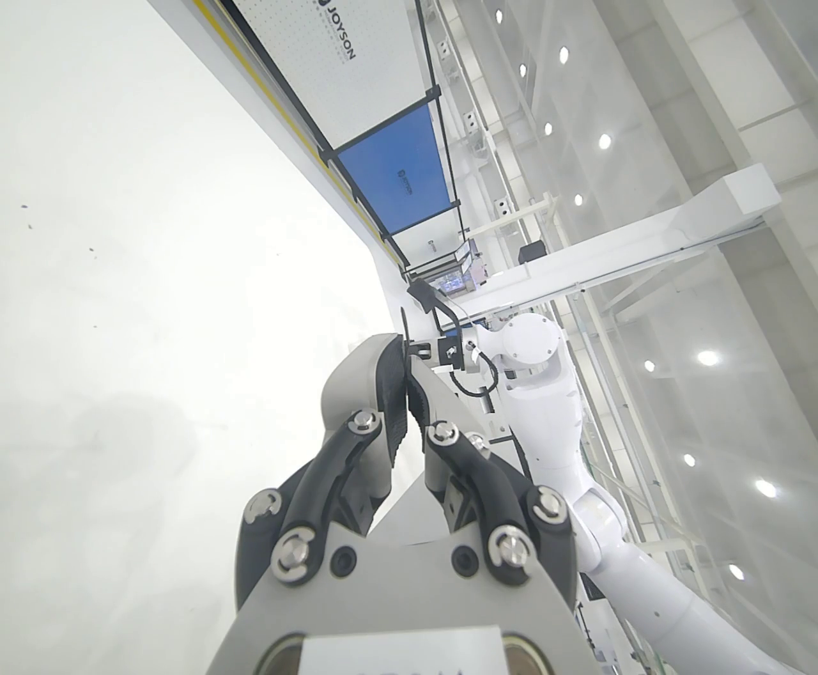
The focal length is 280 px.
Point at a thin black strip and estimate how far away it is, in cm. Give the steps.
Location: (432, 92)
Edge pixels: (321, 158), (440, 89)
Apparent size = √((440 - 321)² + (158 - 89)²) = 138 px
Real size ≈ 77.2 cm
Depth = focal length · real size / apparent size = 280 · 77.2 / 138 = 156.6 cm
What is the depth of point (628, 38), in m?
2.74
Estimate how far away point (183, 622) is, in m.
0.16
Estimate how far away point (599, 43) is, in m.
2.88
